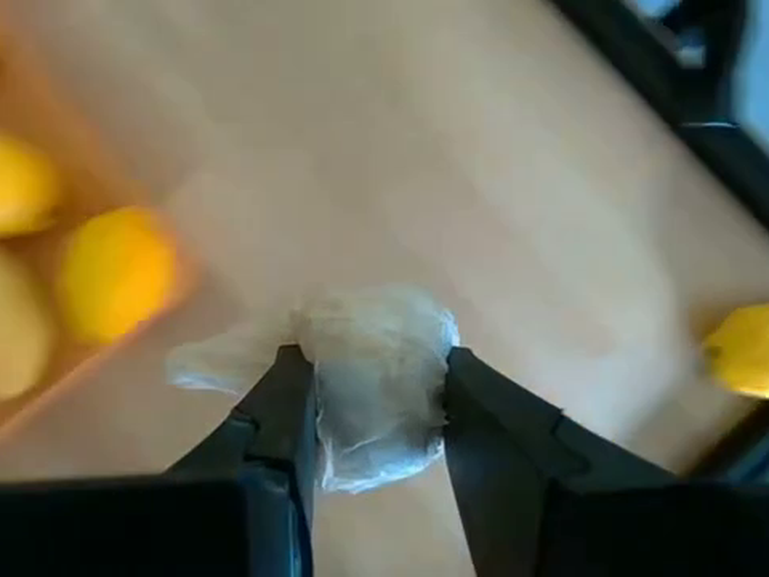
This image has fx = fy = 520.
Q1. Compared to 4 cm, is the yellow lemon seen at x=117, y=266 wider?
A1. Yes.

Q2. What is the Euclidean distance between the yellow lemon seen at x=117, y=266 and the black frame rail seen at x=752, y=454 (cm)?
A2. Looks like 34.9 cm.

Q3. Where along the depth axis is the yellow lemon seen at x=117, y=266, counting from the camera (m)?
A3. It's about 0.248 m away.

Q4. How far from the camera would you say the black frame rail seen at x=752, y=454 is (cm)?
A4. The black frame rail seen at x=752, y=454 sits about 28.2 cm away.

